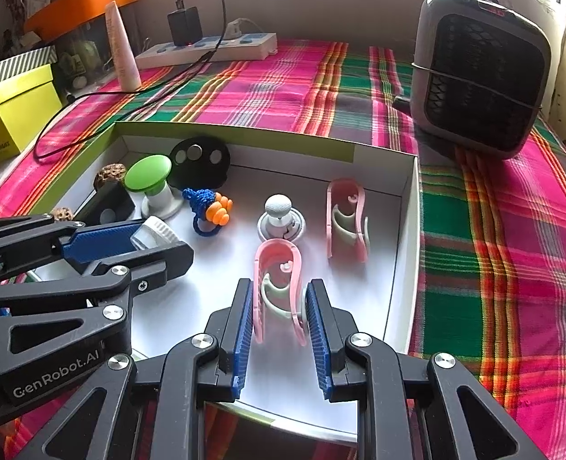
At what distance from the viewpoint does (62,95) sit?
1.208 ft

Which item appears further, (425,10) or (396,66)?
(396,66)

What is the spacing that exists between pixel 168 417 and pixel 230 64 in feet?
1.326

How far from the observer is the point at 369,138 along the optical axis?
0.697 ft

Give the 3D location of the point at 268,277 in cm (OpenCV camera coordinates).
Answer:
(-0.6, 2.2, 12.6)

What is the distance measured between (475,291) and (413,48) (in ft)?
1.539

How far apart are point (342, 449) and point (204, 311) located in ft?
0.313

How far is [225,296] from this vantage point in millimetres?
139

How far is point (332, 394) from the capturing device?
0.220 feet

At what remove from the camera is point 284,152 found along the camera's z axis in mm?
171

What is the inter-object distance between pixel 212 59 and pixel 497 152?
39.1 centimetres

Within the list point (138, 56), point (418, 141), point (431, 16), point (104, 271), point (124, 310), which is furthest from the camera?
point (138, 56)

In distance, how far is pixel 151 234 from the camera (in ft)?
0.441

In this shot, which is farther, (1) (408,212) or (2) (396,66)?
(2) (396,66)

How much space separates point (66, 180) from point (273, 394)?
8.13 inches

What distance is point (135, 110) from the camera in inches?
10.69

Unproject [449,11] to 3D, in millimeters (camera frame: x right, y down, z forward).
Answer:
(121, -153, 124)

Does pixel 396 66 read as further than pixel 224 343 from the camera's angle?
Yes

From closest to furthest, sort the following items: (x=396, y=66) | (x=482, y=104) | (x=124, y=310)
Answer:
(x=124, y=310) < (x=482, y=104) < (x=396, y=66)

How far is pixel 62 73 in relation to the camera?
38.4 cm

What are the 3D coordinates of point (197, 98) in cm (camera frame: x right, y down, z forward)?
(-9.5, -14.7, 27.8)

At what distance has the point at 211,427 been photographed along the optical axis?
0.100 metres

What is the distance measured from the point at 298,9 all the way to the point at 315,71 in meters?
0.228
